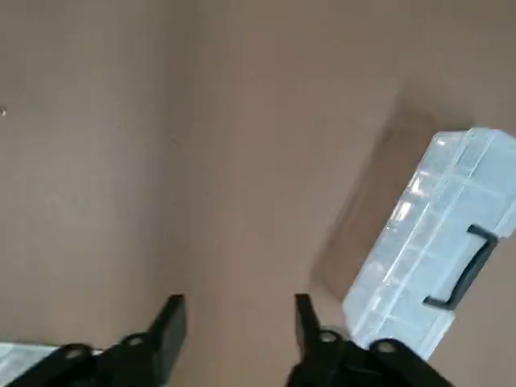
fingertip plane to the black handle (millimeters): 272
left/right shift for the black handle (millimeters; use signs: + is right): +315
